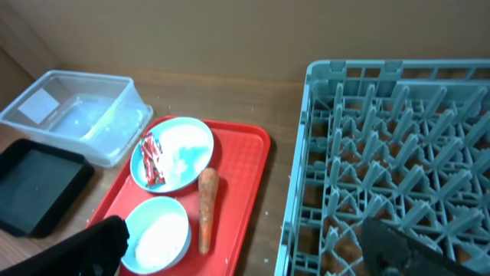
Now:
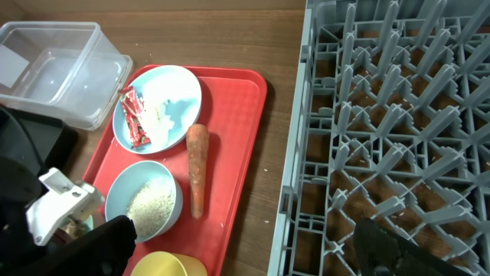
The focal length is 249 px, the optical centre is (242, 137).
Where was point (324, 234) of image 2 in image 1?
[318, 273]
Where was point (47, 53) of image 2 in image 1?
[76, 97]
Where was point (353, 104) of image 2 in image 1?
[342, 160]
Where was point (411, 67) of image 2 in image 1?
[388, 134]
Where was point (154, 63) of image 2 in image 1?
[172, 114]
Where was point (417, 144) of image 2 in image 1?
[396, 197]
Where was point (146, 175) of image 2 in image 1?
[159, 211]
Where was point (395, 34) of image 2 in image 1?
[373, 108]
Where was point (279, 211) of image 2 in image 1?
[281, 244]
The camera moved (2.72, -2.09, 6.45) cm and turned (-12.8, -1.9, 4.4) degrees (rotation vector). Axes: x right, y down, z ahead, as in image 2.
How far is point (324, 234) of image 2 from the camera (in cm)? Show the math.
In image 1: (318, 273)
Lens distortion: small
Without the rotation = (318, 273) rotated by (12.8, 1.9, -4.4) degrees = (328, 203)
Parallax in y = 203 − 234 = -31 px
Pixels from centre = 203 − 137 = 66 px
Depth = (focal length × move down − pixels from centre × move ahead) / parallax = (249 × (-2.09) − 66 × 6.45) / (-31) = (-520.41 − 425.7) / (-31) = -946.11 / (-31) = 30.5 cm
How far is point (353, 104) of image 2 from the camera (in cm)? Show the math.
In image 1: (342, 160)
Lens distortion: small
Without the rotation = (342, 160) rotated by (12.8, 1.9, -4.4) degrees = (352, 96)
Parallax in y = 96 − 104 = -8 px, too small to triangulate
Depth ≈ 37.8 cm
